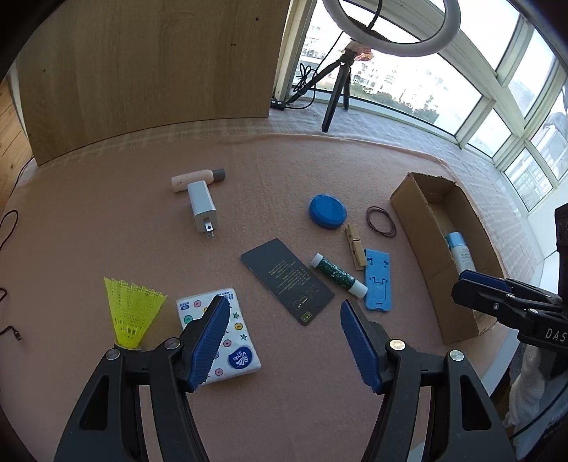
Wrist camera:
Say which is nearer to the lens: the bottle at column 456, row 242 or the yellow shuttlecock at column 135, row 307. The yellow shuttlecock.
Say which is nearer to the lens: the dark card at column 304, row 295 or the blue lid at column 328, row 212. The dark card.
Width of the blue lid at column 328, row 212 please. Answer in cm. 4.8 centimeters.
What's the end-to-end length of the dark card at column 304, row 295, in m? 0.096 meters.
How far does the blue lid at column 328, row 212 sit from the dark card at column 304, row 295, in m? 0.109 meters.
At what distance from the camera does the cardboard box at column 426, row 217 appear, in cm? 25.3 centimeters.
